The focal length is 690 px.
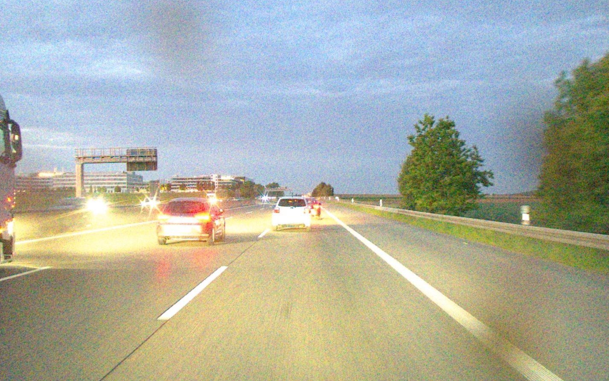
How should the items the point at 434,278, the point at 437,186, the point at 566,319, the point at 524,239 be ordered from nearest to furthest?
the point at 566,319
the point at 434,278
the point at 524,239
the point at 437,186

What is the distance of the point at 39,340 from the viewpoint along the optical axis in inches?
293

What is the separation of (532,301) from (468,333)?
2.85 m

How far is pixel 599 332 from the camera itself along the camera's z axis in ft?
25.8

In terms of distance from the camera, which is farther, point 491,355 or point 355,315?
point 355,315

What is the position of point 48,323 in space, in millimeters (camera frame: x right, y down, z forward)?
(-3080, 1526, 8367)

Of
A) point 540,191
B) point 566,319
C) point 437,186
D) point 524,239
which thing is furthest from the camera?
point 437,186

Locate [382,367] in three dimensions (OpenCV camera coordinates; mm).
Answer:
(714, 1548, 6286)

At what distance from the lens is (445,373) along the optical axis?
6.06 metres

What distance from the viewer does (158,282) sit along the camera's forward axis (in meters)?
12.5

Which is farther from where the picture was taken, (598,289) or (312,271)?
(312,271)

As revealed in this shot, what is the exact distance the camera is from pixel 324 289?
451 inches

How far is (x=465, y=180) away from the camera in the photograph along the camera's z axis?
5130cm

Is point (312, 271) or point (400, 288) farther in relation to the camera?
point (312, 271)

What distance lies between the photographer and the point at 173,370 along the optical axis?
6189 mm

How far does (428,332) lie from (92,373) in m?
3.76

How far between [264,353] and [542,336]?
10.5 feet

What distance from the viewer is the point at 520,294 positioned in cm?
1114

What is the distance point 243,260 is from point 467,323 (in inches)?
352

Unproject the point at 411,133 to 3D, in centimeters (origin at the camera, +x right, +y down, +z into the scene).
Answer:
(878, -445, 5652)

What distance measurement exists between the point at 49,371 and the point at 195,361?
1280 mm

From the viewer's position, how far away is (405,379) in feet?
19.3

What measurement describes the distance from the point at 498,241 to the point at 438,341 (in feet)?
51.4
